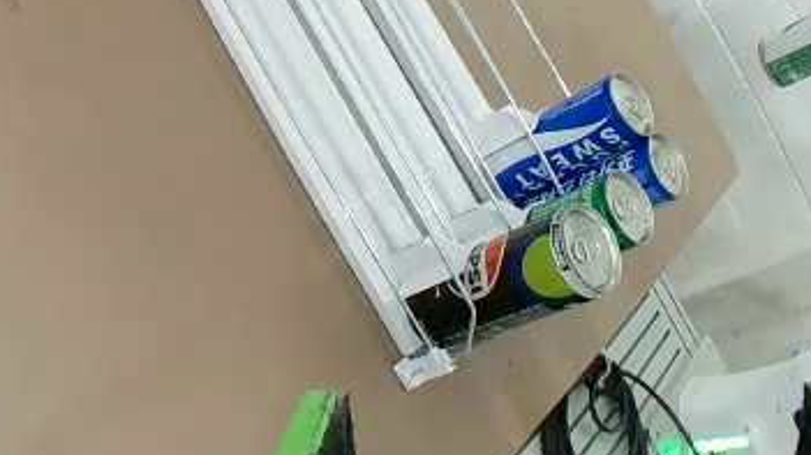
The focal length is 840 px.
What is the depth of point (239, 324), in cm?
45.5
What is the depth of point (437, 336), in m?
0.521
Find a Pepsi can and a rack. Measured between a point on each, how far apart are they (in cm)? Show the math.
Pepsi can: at (604, 118), depth ≈ 57.8 cm
Rack: at (389, 130), depth ≈ 59.5 cm
Gap across the image ≈ 15.1 cm
Depth gap = 59.5 - 57.8 = 1.7 cm
Distance = √(gap across the image² + depth gap²) = √(15.1² + 1.7²) = 15.2 cm
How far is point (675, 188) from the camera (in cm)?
58.1
